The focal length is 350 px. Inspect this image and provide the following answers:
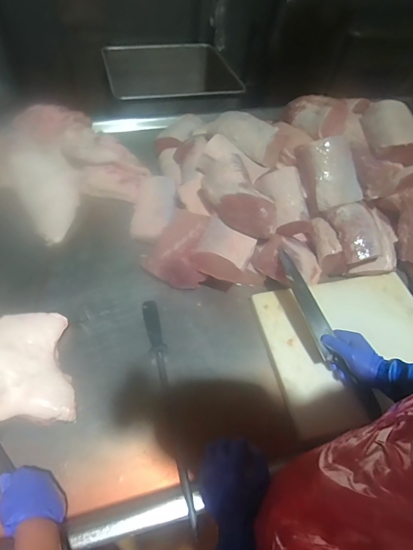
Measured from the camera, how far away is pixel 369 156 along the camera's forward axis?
2.550 ft

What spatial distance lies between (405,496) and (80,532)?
48.5cm

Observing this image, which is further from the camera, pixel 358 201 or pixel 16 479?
pixel 358 201

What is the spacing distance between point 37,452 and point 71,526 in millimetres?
127

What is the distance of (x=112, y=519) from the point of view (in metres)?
0.525

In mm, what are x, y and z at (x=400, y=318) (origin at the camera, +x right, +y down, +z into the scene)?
(420, 95, 761)

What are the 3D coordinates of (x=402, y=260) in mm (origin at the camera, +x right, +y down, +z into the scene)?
(466, -36, 835)

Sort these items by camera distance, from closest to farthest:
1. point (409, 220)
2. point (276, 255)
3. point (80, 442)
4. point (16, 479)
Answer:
point (16, 479), point (80, 442), point (276, 255), point (409, 220)

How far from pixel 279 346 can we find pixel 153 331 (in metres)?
0.257

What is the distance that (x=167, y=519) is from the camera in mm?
523

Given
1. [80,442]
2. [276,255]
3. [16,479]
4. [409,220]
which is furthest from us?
[409,220]

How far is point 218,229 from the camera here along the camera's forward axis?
29.29 inches

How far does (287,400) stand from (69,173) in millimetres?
738

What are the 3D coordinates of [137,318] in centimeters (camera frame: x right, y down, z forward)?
(-14.5, 9.2, 73.3)

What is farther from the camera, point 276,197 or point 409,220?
point 409,220

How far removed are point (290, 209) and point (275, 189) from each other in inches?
2.09

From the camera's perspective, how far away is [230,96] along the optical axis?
165.3 centimetres

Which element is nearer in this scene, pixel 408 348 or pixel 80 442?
pixel 80 442

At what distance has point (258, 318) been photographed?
2.460 ft

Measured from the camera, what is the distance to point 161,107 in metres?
1.685

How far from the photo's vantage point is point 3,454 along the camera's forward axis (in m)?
0.564

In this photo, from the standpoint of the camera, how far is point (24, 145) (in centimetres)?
87.3

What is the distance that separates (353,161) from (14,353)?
78.7cm
